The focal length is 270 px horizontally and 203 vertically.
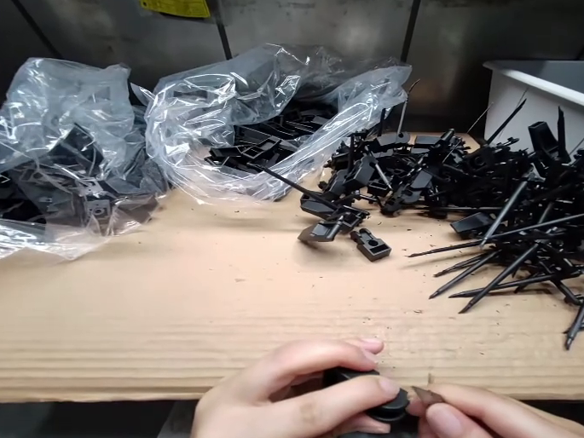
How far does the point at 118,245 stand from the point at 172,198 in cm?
8.4

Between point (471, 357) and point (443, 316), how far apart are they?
0.03 m

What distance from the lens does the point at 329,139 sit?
0.24 m

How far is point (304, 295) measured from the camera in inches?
7.70

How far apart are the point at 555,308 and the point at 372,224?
0.16 m

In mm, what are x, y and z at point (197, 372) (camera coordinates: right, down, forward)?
(-55, 120, 160)

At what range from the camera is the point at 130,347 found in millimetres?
179

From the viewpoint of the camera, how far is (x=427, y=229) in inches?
9.47

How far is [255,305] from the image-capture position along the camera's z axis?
19.3 centimetres

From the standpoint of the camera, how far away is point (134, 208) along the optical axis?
10.55 inches

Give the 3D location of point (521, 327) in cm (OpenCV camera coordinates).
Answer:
(15.6, 9.8, 15.8)

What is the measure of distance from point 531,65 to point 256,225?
483 mm

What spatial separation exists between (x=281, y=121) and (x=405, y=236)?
28.0 cm

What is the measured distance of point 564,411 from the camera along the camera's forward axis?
0.14m

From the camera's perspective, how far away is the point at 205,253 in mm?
240

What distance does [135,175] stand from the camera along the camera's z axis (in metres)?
0.27

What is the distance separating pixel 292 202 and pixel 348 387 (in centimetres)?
22.3

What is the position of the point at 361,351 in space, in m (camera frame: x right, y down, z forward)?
(0.032, 0.080, 0.115)
